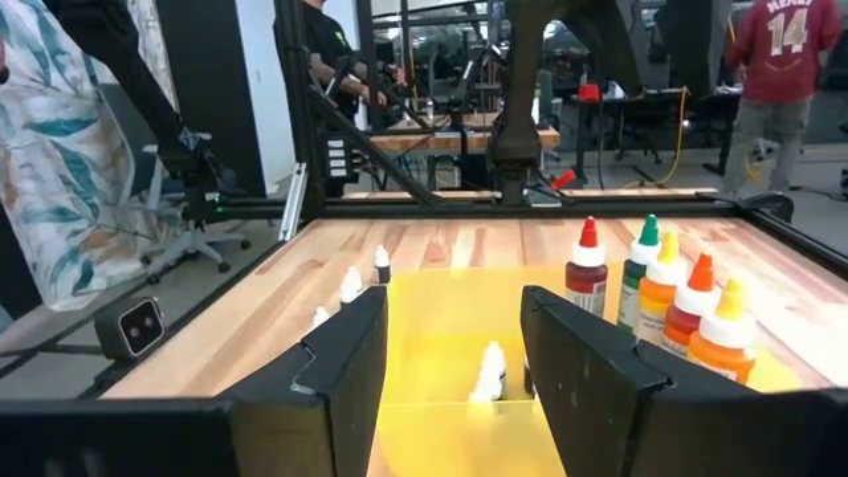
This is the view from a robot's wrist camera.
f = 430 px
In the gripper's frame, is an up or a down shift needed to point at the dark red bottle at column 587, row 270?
Down
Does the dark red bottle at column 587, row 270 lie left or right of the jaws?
Right
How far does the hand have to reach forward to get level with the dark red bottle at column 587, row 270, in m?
Roughly 0.236 metres
